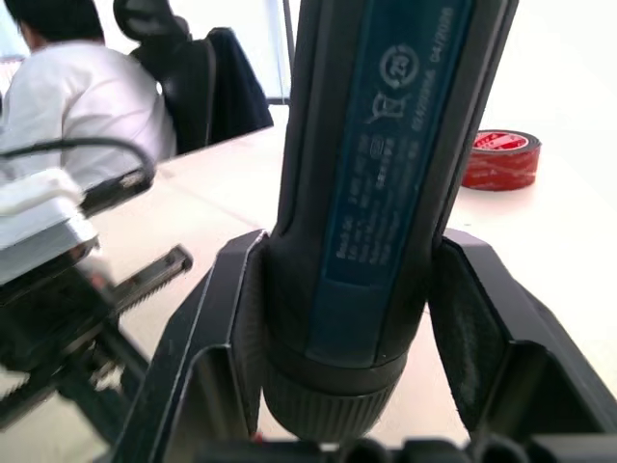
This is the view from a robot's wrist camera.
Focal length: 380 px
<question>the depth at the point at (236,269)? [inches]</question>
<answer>2.8</answer>
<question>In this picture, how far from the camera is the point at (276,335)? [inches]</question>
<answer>3.4</answer>
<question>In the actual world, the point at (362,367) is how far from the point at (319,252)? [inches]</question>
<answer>1.2</answer>
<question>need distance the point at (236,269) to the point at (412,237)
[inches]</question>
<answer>1.3</answer>
